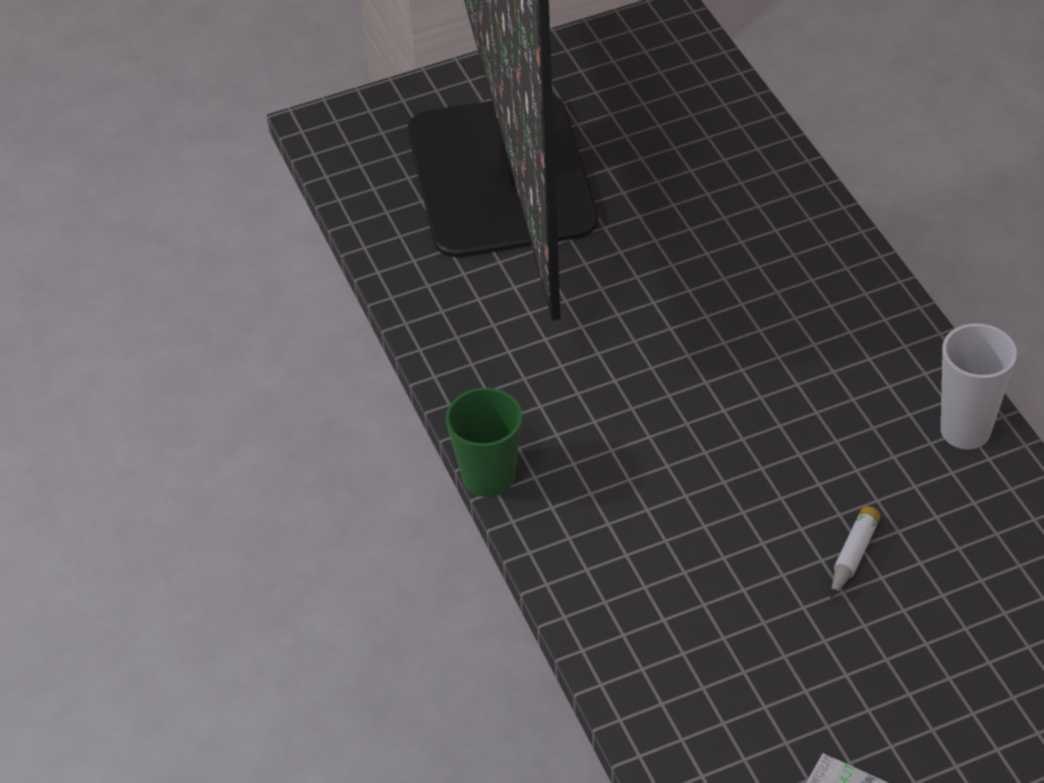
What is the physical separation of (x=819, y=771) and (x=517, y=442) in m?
0.405

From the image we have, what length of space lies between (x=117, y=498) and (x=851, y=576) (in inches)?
49.15

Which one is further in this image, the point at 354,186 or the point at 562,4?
the point at 562,4

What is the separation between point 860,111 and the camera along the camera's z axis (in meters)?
3.313

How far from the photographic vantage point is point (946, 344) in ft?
6.443

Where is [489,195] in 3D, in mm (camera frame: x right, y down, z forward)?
(-34, -202, 2259)

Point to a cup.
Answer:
(485,438)

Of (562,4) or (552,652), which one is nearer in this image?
(552,652)

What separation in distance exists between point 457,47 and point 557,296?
1.176 meters

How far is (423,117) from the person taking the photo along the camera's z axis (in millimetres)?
2343

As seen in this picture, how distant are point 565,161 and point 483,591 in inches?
26.74

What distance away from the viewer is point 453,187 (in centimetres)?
226.9

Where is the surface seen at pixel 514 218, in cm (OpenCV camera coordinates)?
(-0.8, -17.6, 223.5)

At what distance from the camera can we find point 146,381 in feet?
9.861

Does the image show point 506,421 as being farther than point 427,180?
No

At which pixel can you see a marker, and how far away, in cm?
[854, 547], 193.4 cm

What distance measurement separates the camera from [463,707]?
8.652 ft

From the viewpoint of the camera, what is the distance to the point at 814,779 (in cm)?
177.5

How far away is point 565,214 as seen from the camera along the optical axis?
2237 millimetres
